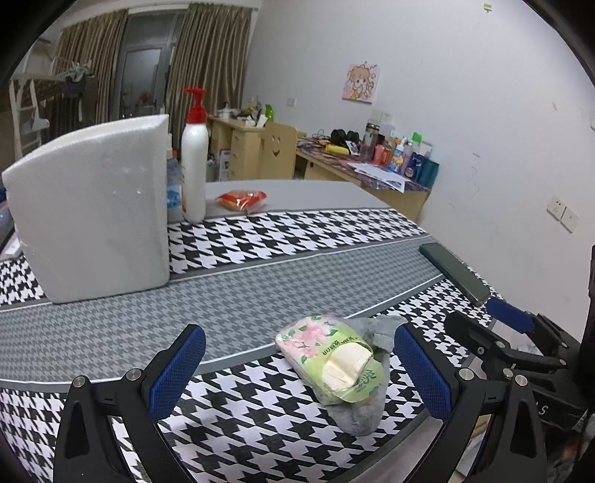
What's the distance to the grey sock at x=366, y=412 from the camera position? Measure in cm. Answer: Approximately 12.5 centimetres.
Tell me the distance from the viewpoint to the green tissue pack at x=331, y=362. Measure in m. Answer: The green tissue pack at x=331, y=362 sits about 0.151 metres away.
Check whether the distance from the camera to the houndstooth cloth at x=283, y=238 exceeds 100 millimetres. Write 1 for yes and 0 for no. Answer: 1
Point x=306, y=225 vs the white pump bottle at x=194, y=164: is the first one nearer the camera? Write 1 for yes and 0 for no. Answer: 0
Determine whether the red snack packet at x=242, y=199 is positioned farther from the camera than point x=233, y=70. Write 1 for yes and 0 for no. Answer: 0
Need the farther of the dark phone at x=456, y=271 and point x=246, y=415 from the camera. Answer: Looks like the dark phone at x=456, y=271.
